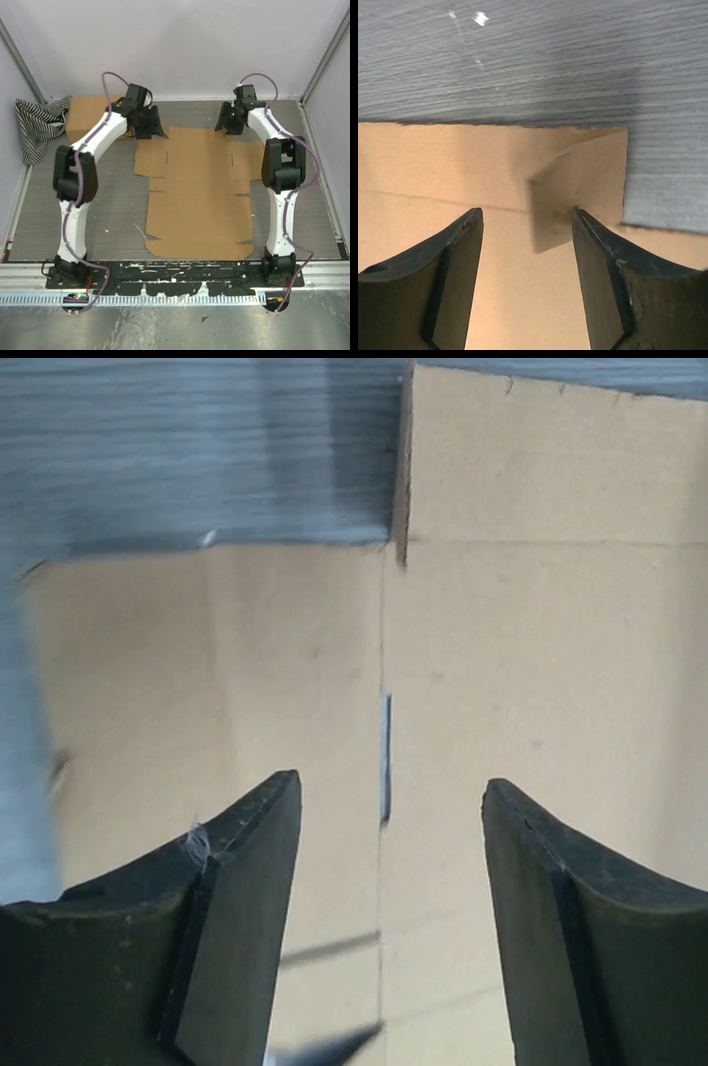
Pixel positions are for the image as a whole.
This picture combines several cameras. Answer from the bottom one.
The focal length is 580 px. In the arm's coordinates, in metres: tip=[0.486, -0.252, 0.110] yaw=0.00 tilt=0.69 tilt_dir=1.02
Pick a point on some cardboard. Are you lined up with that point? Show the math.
Cardboard: at (586, 652)
Spot straight below the gripper: (301, 697)
Gap right in the image ~ 0.135 m
Gap up in the image ~ 0.009 m
Image right, in the arm's axes = (cos(yaw), sin(yaw)) = (cos(0.00), sin(0.00)) = (1.000, 0.000)
Image up, in the arm's axes = (-sin(yaw), cos(yaw)) = (0.000, 1.000)
Move = gap right * image right + gap up * image up = 0.135 * (1.000, 0.000) + 0.009 * (0.000, 1.000) = (0.135, 0.009) m
New position = tip + move = (0.486, -0.252) + (0.135, 0.009) = (0.621, -0.243) m
Length of the move = sqrt(0.135**2 + 0.009**2) = 0.135 m
Lined up (within 0.02 m)? 0.135 >= 0.02, so no
